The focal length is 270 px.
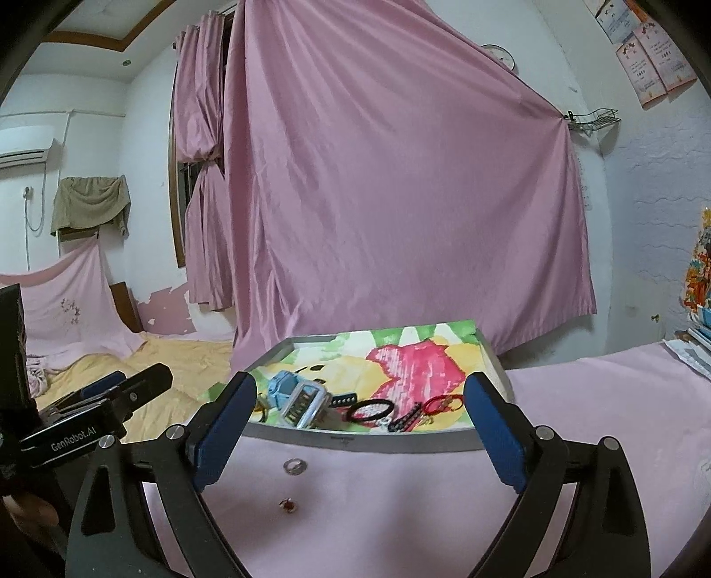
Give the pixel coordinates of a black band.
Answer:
[371,410]

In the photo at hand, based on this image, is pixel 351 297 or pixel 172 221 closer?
pixel 351 297

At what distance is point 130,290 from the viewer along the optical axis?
191.1cm

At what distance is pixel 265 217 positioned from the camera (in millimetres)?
1091

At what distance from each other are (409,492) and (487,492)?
0.220ft

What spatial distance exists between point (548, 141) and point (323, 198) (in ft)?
3.34

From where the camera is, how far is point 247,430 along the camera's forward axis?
269mm

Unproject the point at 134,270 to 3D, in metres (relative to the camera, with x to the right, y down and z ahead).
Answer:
(-1.996, -0.264, 1.830)

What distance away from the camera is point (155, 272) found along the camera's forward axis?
1.74 metres

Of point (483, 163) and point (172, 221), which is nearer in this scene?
point (483, 163)

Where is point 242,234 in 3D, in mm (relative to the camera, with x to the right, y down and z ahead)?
(-518, -291, 1129)

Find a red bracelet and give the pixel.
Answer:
(440, 404)

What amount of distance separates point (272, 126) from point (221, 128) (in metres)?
0.56

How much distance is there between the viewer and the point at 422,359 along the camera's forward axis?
406mm

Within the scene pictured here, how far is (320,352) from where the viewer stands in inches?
19.03

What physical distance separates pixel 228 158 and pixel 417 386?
4.038 ft

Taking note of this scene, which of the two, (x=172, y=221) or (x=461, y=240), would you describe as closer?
(x=461, y=240)

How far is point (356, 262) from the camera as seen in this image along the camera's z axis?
3.542 ft

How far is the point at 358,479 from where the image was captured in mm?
208
